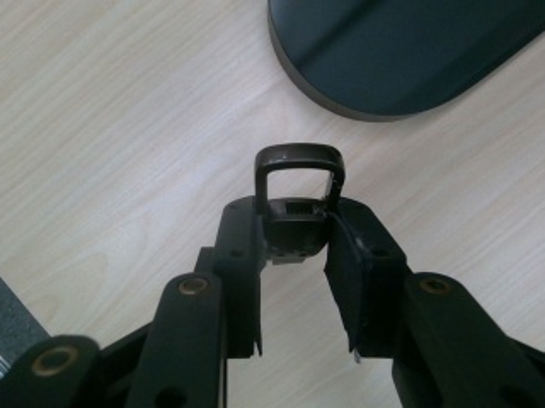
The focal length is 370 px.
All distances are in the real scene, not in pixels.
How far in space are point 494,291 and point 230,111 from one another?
22.3 centimetres

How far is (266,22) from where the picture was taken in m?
0.248

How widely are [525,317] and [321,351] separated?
146 millimetres

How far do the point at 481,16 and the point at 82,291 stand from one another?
0.332m

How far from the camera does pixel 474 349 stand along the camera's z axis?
0.056 m

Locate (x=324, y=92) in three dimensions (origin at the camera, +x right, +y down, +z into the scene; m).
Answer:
(0.031, -0.067, 0.224)

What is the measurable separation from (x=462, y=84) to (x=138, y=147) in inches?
8.39

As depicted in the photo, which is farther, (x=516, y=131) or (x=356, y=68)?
(x=516, y=131)

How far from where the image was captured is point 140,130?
0.825 feet

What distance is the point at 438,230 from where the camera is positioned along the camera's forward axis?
0.259 meters

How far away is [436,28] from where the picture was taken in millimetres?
244

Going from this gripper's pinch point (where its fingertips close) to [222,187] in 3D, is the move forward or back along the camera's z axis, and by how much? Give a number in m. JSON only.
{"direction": "forward", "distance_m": 0.141}

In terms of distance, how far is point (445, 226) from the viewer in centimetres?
25.9

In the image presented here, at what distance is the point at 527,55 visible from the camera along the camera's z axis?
0.253 metres

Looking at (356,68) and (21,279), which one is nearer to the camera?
(356,68)

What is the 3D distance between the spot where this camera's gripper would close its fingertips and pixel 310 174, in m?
0.146

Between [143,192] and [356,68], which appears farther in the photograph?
[143,192]

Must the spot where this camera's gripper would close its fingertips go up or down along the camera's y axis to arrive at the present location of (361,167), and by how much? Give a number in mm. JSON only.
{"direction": "up", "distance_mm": 33}

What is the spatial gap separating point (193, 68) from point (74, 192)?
120 mm

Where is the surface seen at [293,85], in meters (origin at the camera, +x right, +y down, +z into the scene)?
(0.014, -0.080, 0.251)

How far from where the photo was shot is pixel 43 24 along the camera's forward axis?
247mm

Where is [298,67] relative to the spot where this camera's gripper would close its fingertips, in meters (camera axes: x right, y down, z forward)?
(0.010, -0.090, 0.108)

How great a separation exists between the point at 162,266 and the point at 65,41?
0.554ft

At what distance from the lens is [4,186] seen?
0.253 meters

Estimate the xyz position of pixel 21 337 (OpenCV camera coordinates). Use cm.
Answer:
(-69.9, 37.2, 99.4)
